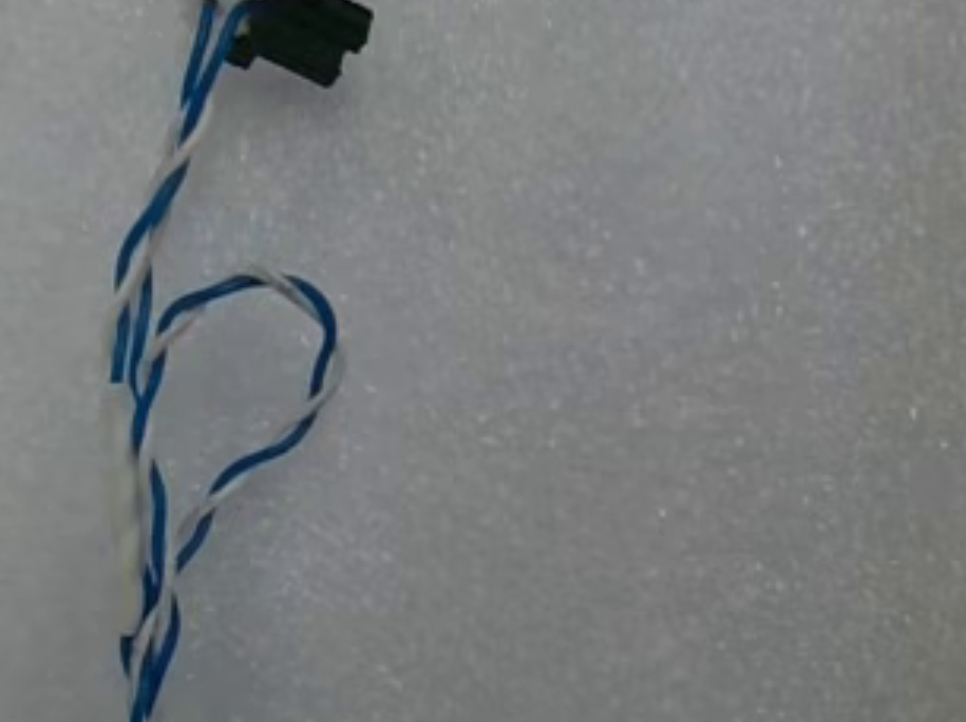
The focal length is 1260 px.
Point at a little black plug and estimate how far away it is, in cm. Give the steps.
Position in the image: (305, 26)
Opposite edges: (255, 0), (353, 52)
Size in pixels = √((353 - 255)² + (52 - 0)²) = 111 px
Actual size ≈ 1.0 cm
Depth = focal length · actual size / size in pixels = 1260 · 1.0 / 111 = 11.4 cm
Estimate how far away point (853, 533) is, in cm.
12.2
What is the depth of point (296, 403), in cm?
12.2
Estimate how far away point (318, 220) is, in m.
0.121
